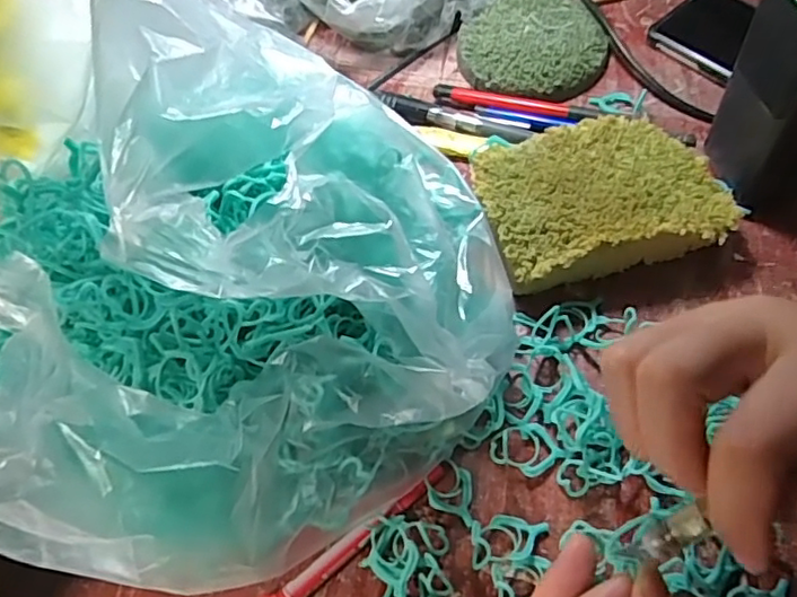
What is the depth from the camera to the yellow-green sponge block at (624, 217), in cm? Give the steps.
Opposite edges: (490, 227), (710, 167)
Actual size across the line of sight: about 13.5 cm
Size in pixels = sqrt((710 - 490)^2 + (227 - 167)^2) = 228 px
Focal length: about 650 px
Distance from the camera = focal length * actual size / size in pixels = 650 * 13.5 / 228 = 38.5 cm
